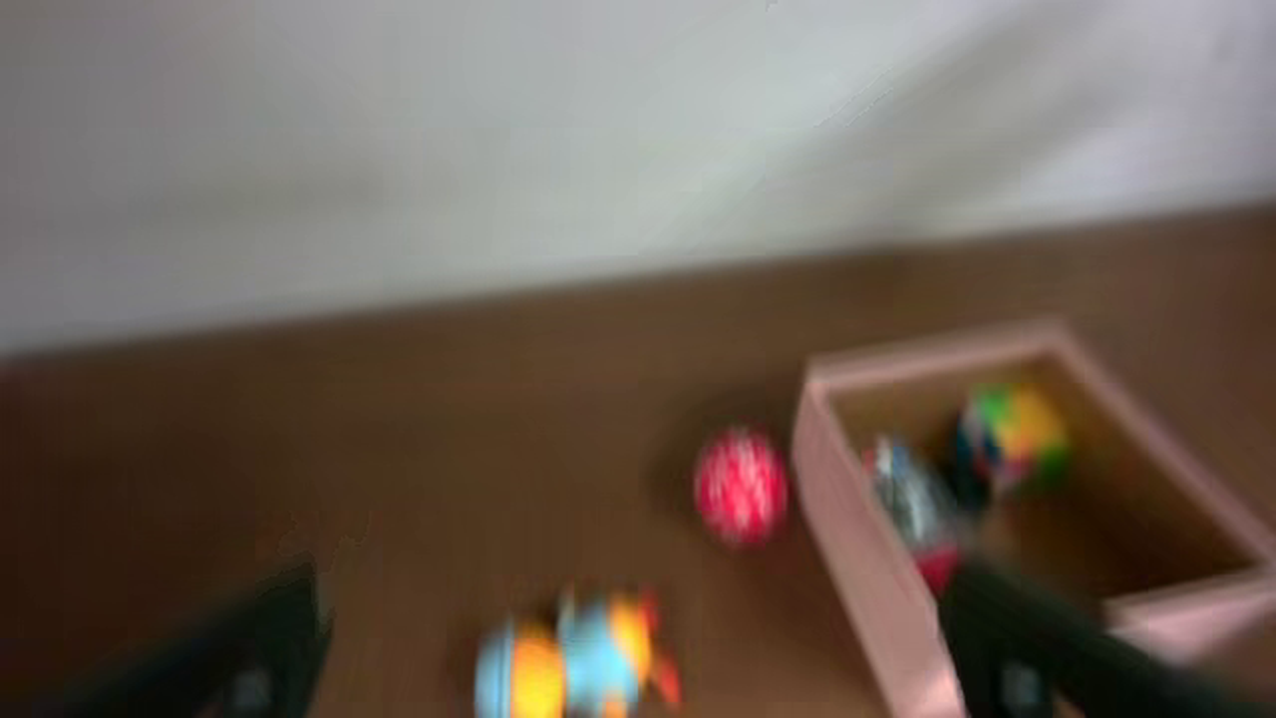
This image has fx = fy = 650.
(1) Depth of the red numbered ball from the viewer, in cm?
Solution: 42.7
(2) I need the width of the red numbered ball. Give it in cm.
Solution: 6.1
